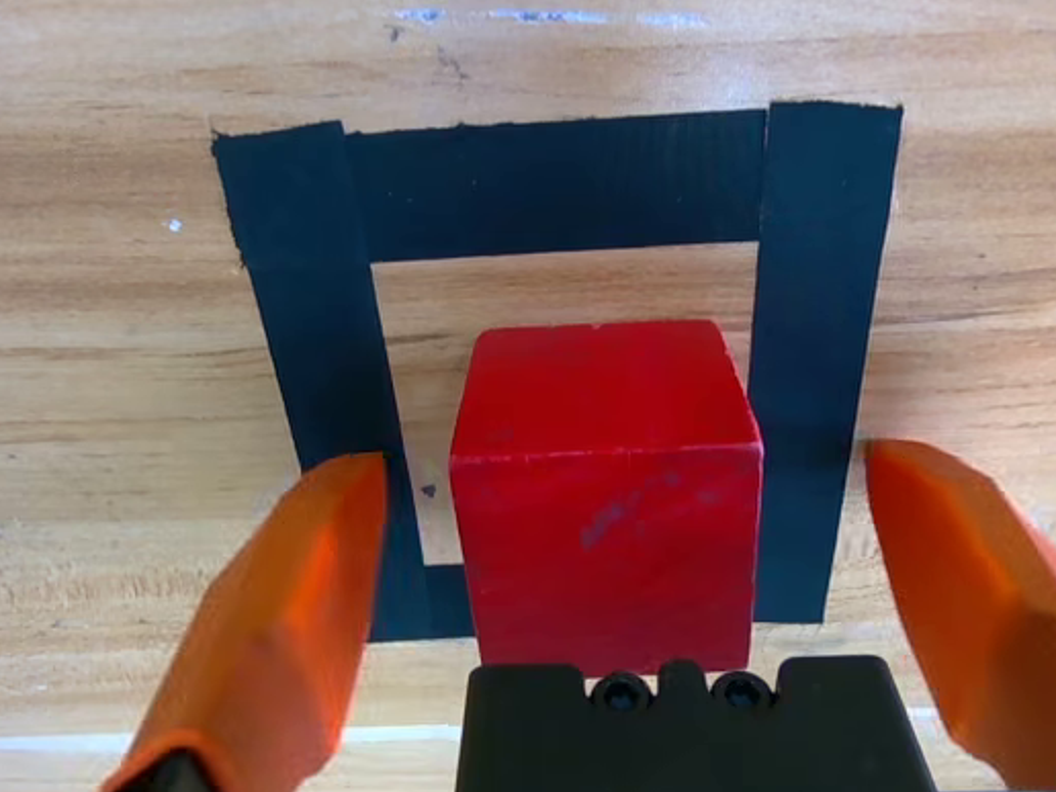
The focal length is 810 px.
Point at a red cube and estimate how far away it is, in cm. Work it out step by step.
Position in the image: (608, 441)
Edge pixels: (454, 506), (760, 493)
Span in pixels = √((760 - 454)² + (506 - 493)²) = 306 px
Physical span ≈ 3.9 cm
Depth = focal length · physical span / span in pixels = 810 · 3.9 / 306 = 10.3 cm
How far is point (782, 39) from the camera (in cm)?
11.3
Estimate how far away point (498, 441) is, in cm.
10.2
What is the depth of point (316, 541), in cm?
10.8
